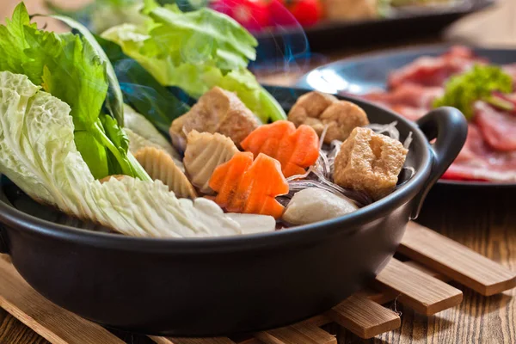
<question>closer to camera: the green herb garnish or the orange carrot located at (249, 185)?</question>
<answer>the orange carrot</answer>
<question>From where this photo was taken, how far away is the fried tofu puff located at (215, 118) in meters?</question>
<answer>0.658 metres</answer>
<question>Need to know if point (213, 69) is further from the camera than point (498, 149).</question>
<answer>no</answer>
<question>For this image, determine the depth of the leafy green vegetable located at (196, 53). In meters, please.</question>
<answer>0.699 metres</answer>
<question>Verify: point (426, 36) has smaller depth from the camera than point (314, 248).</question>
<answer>no</answer>
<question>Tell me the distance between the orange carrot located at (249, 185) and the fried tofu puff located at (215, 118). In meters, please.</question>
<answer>0.088 metres</answer>
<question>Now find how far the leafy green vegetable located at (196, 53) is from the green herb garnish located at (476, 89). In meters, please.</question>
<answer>0.297 metres</answer>
